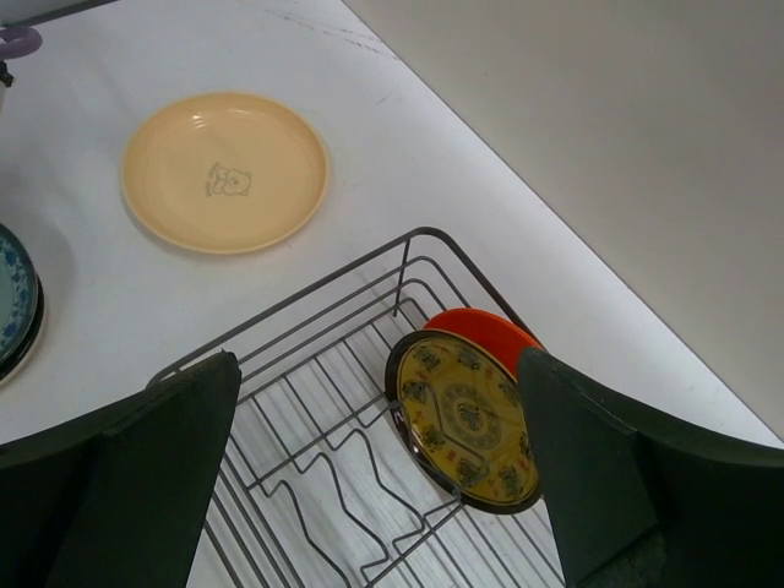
Prompt: Under 800 millimeters from my fingertips to the round plain peach plate at x=227, y=170? (Y/N)
Response: Y

Prompt: Is the yellow patterned plate at x=458, y=417 sitting left or right of the fingertips?
Response: That's right.

Prompt: Where is the blue-and-white patterned plate at x=17, y=272 left-right relative to the gripper fingers, and how far?
Response: Probably 312 millimeters left.

Prompt: Would a 70 millimeters advance of the TCP along its approach vector fall short of the yellow patterned plate at x=458, y=417? (Y/N)
Response: Y

Prompt: Along the direction of approach, how far does the blue-and-white patterned plate at x=17, y=272 lie ahead of the tips?
Response: That'd be 196 millimeters.

